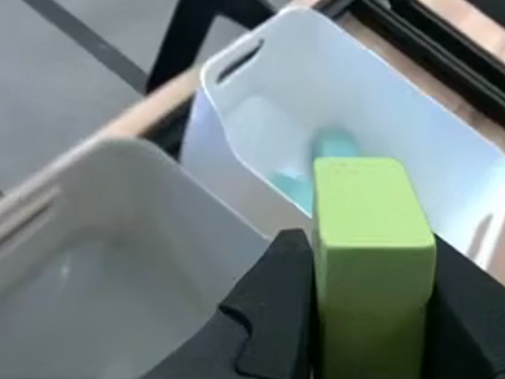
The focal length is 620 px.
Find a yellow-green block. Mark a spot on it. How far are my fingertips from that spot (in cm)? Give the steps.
Where the fingertips would meet: pixel (358, 263), depth ≈ 11.0 cm
Yellow-green block: pixel (375, 245), depth ≈ 7.8 cm
Forward = object depth − fingertip depth = 7.8 − 11.0 = -3.2 cm
Right of the fingertips ≈ -0.1 cm
Down from the fingertips ≈ -0.8 cm
Straight-line distance = √(forward² + right² + down²) = √((-3.2)² + (-0.1)² + (-0.8)²) = 3.3 cm
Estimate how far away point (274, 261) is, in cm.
9.1
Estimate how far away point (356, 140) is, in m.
0.47
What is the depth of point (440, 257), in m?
0.09
